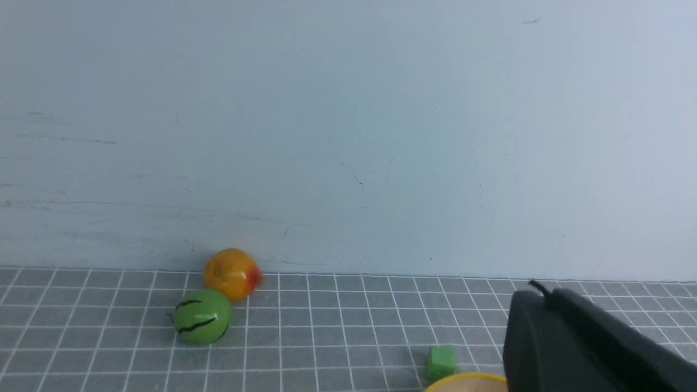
In this photo, of the spot at [246, 108] and the spot at [605, 297], the one closer to the camera is the spot at [246, 108].
In the real scene, the spot at [667, 38] and the spot at [362, 24] are separated by 42 centimeters, point to point.
Measured in 3D, the distance from the spot at [605, 297] to the spot at [322, 376] is 57 centimeters.
